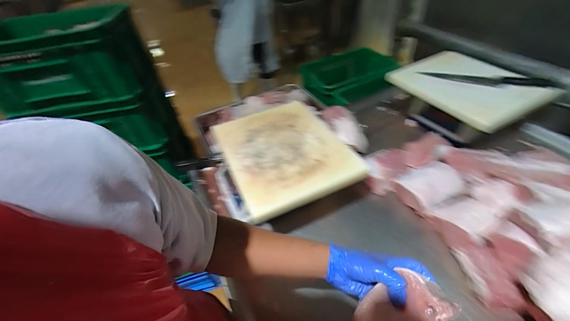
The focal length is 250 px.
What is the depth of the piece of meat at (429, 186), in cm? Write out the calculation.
Opposite edges: (399, 198), (457, 171)
True size ≈ 18.3 cm
Apparent size = √((457 - 399)² + (198 - 171)²) = 64 px
Depth = focal length × true size / apparent size = 250 × 18.3 / 64 = 71.5 cm
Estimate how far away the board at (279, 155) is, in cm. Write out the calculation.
Opposite edges: (244, 205), (360, 155)
True size ≈ 34.5 cm
Apparent size = √((360 - 244)² + (205 - 155)²) = 126 px
Depth = focal length × true size / apparent size = 250 × 34.5 / 126 = 68.5 cm
